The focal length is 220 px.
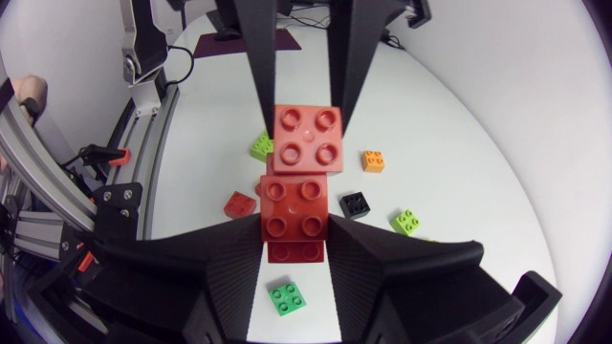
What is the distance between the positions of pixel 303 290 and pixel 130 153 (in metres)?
0.32

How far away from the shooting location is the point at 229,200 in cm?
26.6

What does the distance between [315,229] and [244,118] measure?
1.100 ft

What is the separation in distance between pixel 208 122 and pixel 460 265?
412mm

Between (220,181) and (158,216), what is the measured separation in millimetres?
109

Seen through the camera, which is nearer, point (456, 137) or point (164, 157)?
point (164, 157)

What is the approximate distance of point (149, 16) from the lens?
0.24 metres

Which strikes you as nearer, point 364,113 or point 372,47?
point 372,47

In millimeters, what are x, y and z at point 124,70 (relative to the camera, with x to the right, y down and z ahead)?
(-302, -158, 266)

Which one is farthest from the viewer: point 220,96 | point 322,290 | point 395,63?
point 395,63

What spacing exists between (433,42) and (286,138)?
929 mm

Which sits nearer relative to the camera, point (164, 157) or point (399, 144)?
point (164, 157)

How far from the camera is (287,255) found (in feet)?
0.35

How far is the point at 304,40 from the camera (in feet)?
2.32

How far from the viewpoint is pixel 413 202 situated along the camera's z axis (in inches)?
12.41

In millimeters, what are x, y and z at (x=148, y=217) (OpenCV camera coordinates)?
(-203, 77, 238)

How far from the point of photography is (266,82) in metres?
0.09

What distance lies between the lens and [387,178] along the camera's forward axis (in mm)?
342

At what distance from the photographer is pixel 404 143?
403 mm

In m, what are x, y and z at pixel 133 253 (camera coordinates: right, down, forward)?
(-0.040, 0.022, 0.038)

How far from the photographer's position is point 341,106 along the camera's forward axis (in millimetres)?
99

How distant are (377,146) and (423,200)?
0.13m

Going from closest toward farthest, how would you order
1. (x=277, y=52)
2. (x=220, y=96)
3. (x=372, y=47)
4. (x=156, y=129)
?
(x=372, y=47)
(x=156, y=129)
(x=220, y=96)
(x=277, y=52)
